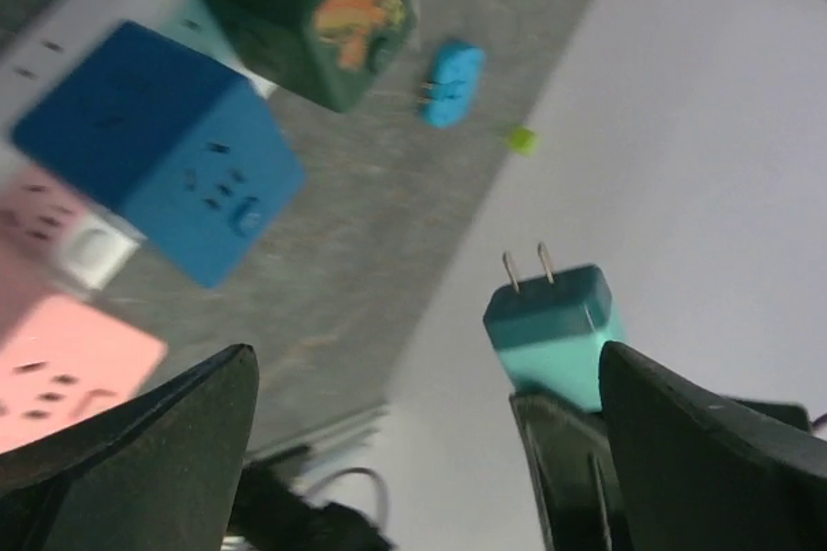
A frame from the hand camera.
Q: Plotting raw top-origin pixel (x, y) centers on a standard y-up chart, which point sits nearer the chart's top, the plug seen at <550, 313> or the blue cube seen at <151, 130>?
A: The plug
Q: If I'm looking into the lens and want the blue cube seen at <151, 130> moved next to the plug, do I move it to my right or left?
A: Left
Q: If you cropped rows off the top of the photo one at a time, which of the blue cube seen at <151, 130> or the plug would disappear first?
A: The blue cube
Q: Is the blue cube seen at <151, 130>'s center x pixel coordinate less than the plug's?
A: Yes
